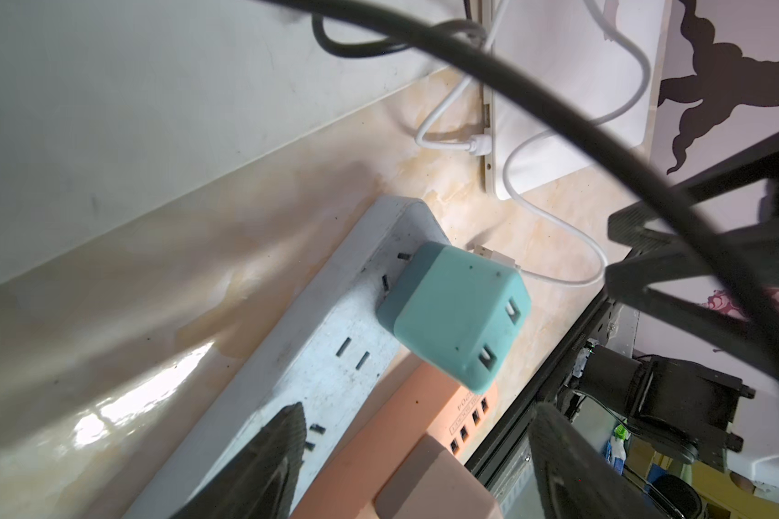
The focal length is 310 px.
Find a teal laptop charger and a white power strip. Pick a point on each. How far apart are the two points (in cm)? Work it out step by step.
Teal laptop charger: pixel (454, 308), depth ~ 10.9 cm
White power strip: pixel (326, 351), depth ~ 11.6 cm
Difference across the image ~ 5.0 cm
Depth difference = 11.6 - 10.9 = 0.7 cm
Straight-line distance = sqrt(difference across the image**2 + depth difference**2) = sqrt(5.0**2 + 0.7**2) = 5.0 cm
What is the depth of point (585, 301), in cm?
39.8
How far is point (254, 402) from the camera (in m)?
0.105
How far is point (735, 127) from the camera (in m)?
0.451
